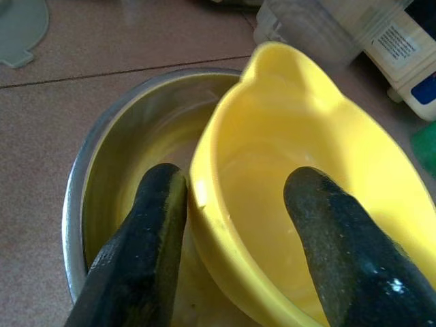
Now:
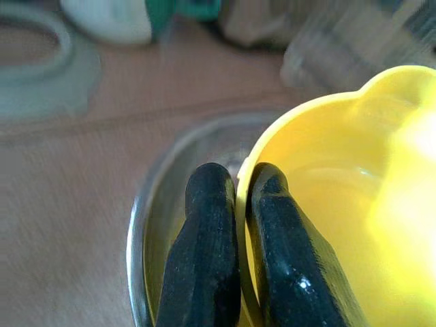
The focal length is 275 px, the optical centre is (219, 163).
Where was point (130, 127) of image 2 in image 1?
[83, 84]
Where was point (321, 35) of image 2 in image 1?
out of view
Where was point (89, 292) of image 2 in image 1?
[30, 260]
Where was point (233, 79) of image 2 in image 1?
[202, 38]
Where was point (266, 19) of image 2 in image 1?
out of view
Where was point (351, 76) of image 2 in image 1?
[325, 36]
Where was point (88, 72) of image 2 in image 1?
[31, 20]
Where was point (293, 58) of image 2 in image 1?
[266, 17]
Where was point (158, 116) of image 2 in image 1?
[116, 73]
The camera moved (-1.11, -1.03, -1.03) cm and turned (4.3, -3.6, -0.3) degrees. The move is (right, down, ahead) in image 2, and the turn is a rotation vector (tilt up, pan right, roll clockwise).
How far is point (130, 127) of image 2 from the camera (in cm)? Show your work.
Match in image 1: (83, 84)
Lens distortion: small
With the camera's turn undone = (83, 84) rotated by (-4.3, 3.6, 0.3) degrees = (106, 107)
Shift in x = 106 - 130 = -24 px
Pixels from centre = 106 - 219 = -113 px
Depth = (focal length * move right - pixels from centre * move ahead) / shift = (275 * (-1.11) - (-113) * (-1.03)) / (-24) = (-305.25 - 116.39) / (-24) = -421.64 / (-24) = 17.6 cm
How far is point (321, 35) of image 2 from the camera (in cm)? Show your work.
Match in image 1: out of view, so can't triangulate
Depth by eye: about 21.4 cm
